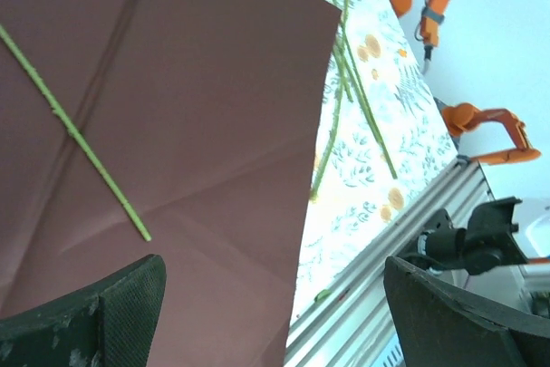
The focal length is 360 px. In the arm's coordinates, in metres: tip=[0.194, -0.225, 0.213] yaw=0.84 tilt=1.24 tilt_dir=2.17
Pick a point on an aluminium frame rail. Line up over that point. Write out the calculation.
Aluminium frame rail: at (337, 339)
Going straight down, the gripper lands at: (142, 293)
Error right in the image: about 0.238 m
Error up in the image: about -0.043 m
Image right, in the arm's axes = (cos(yaw), sin(yaw)) = (cos(0.84), sin(0.84)) = (0.667, 0.745)
Image up, in the arm's axes = (-sin(yaw), cos(yaw)) = (-0.745, 0.667)
Move = error right * image right + error up * image up = 0.238 * (0.667, 0.745) + (-0.043) * (-0.745, 0.667) = (0.191, 0.149) m
Target = tip + move = (0.194, -0.225) + (0.191, 0.149) = (0.385, -0.076) m
Length of the move = sqrt(0.191^2 + 0.149^2) = 0.242 m
Lined up before the move (within 0.02 m)? 0.242 >= 0.02, so no
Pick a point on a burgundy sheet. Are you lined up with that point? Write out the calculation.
Burgundy sheet: at (194, 95)
Going straight down, the gripper lands at: (142, 293)
Error right in the image: about 0.029 m
Error up in the image: about 0.207 m
Image right, in the arm's axes = (cos(yaw), sin(yaw)) = (cos(0.84), sin(0.84)) = (0.667, 0.745)
Image up, in the arm's axes = (-sin(yaw), cos(yaw)) = (-0.745, 0.667)
Move = error right * image right + error up * image up = 0.029 * (0.667, 0.745) + 0.207 * (-0.745, 0.667) = (-0.135, 0.160) m
Target = tip + move = (0.194, -0.225) + (-0.135, 0.160) = (0.059, -0.065) m
Length of the move = sqrt((-0.135)^2 + 0.160^2) = 0.209 m
Lined up (within 0.02 m)? 0.209 >= 0.02, so no
